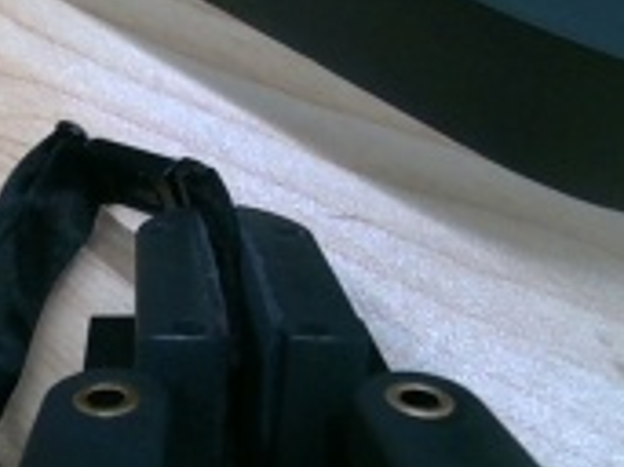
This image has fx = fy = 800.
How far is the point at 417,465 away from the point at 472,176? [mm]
73 millimeters.

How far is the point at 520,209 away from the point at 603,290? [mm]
16 millimeters.

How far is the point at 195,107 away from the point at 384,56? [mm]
32 millimeters.

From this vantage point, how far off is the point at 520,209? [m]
0.129 meters.

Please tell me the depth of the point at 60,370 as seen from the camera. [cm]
9.4 centimeters.

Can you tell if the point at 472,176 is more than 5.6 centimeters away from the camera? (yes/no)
Yes.

